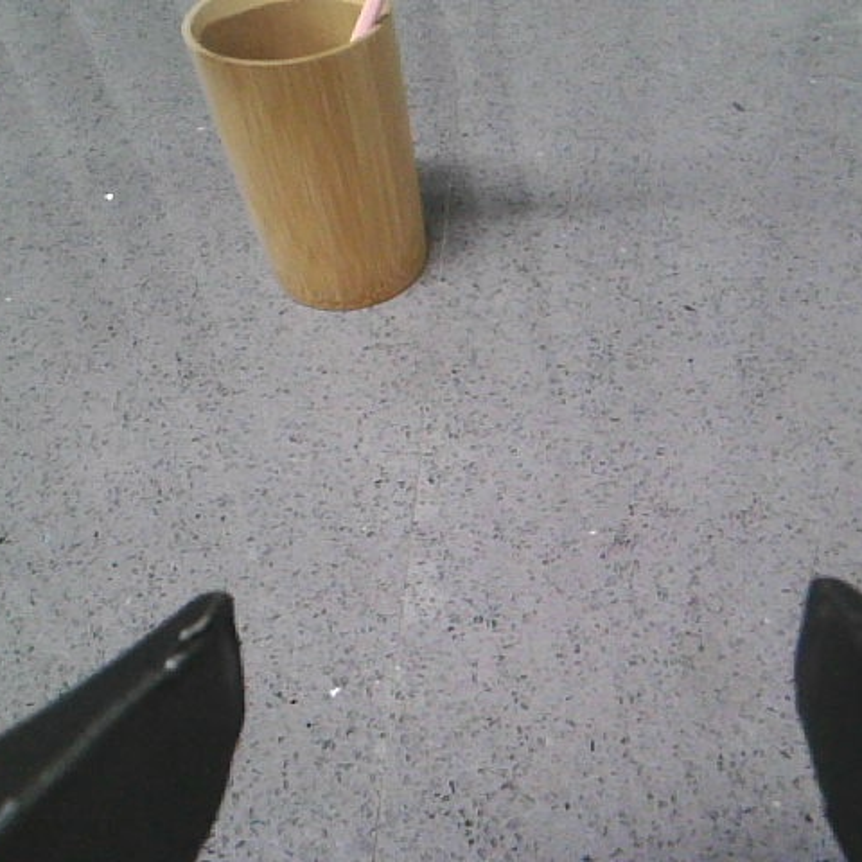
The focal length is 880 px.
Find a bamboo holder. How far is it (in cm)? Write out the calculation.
Position in the image: (309, 103)
Endpoints: (230, 161), (409, 134)
Span in pixels = √((409 - 230)² + (161 - 134)²) = 181 px
True span ≈ 7.7 cm
Distance from the camera = focal length × true span / span in pixels = 880 × 7.7 / 181 = 37.4 cm
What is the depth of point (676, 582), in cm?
33.3
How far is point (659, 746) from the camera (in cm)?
29.5
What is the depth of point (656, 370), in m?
0.401
